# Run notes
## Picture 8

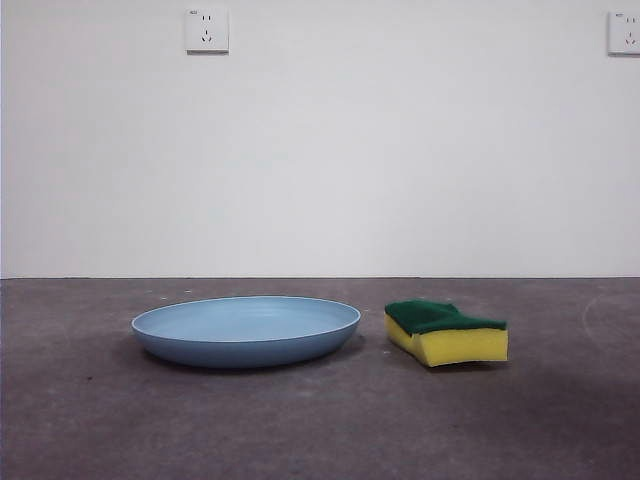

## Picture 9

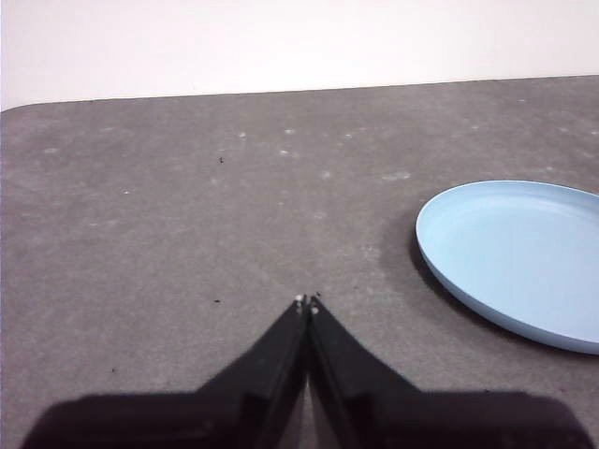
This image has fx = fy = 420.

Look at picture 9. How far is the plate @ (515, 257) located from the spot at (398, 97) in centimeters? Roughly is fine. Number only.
46
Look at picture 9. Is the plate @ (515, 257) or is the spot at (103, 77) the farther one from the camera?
spot at (103, 77)
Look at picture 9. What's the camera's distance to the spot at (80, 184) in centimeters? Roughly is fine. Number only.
46
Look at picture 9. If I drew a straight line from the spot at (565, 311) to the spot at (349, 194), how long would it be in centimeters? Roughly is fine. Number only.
22
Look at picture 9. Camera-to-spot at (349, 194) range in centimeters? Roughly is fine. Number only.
44
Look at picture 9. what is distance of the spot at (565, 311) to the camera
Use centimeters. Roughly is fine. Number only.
29
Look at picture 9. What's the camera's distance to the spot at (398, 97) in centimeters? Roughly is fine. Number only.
73
